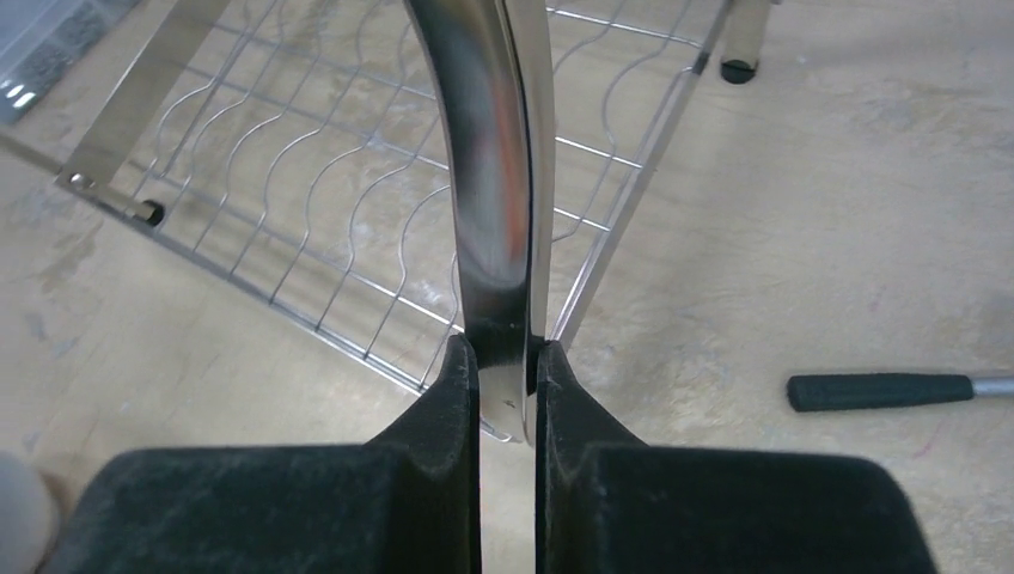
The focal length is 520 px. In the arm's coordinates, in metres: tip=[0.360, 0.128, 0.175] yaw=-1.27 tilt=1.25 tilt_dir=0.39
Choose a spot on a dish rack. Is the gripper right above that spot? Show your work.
Dish rack: at (262, 154)
Going straight down, the gripper lands at: (511, 348)
Offset right in the picture ≈ -0.248 m
Offset up in the picture ≈ 0.209 m
Picture right, in the arm's axes = (cos(yaw), sin(yaw)) = (cos(-1.27), sin(-1.27)) = (0.296, -0.955)
Picture up, in the arm's axes = (-sin(yaw), cos(yaw)) = (0.955, 0.296)
Move = offset right · picture right + offset up · picture up = -0.248 · (0.296, -0.955) + 0.209 · (0.955, 0.296) = (0.126, 0.299) m
Target = tip + move = (0.360, 0.128) + (0.126, 0.299) = (0.486, 0.427) m
Length of the move = √(0.126² + 0.299²) = 0.324 m
Lined up (within 0.02 m)? 0.324 ≥ 0.02, so no
